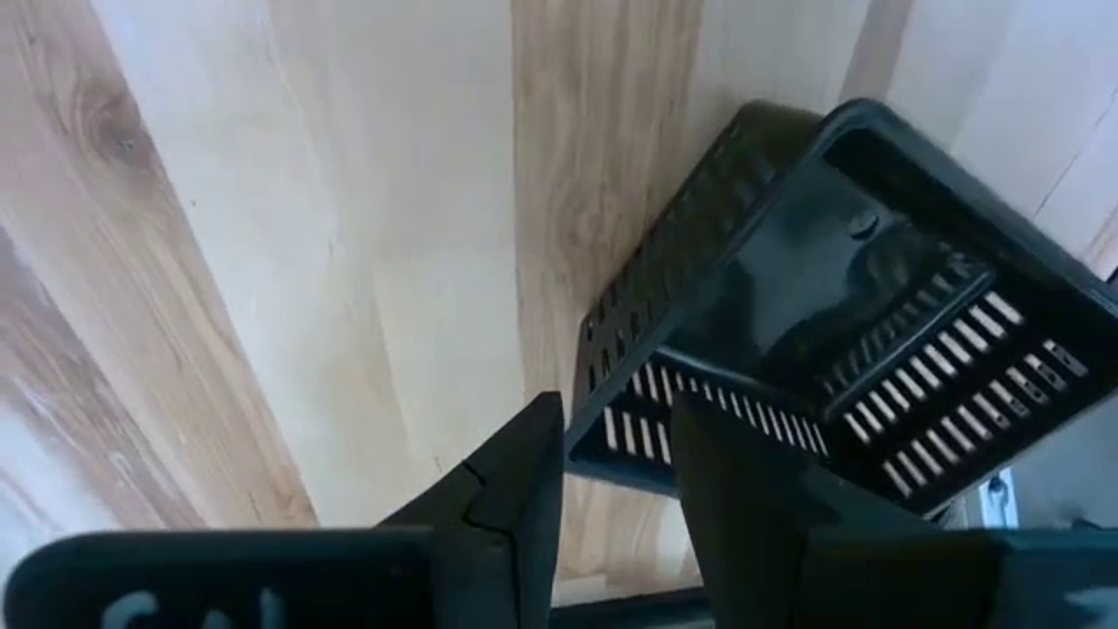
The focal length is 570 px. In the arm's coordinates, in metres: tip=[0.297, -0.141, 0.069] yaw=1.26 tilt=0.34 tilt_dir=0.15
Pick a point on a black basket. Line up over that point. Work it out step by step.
Black basket: at (839, 332)
Going straight down, the gripper lands at: (558, 230)
Gap right in the picture ≈ 0.109 m
Gap up in the picture ≈ -0.055 m
Picture right, in the arm's axes = (cos(yaw), sin(yaw)) = (cos(1.26), sin(1.26)) = (0.306, 0.952)
Picture up, in the arm's axes = (-sin(yaw), cos(yaw)) = (-0.952, 0.306)
Move = gap right · picture right + gap up · picture up = 0.109 · (0.306, 0.952) + (-0.055) · (-0.952, 0.306) = (0.086, 0.087) m
New position = tip + move = (0.297, -0.141) + (0.086, 0.087) = (0.383, -0.054) m
Length of the move = √(0.086² + 0.087²) = 0.122 m
Already lined up (within 0.02 m)? 0.122 ≥ 0.02, so no
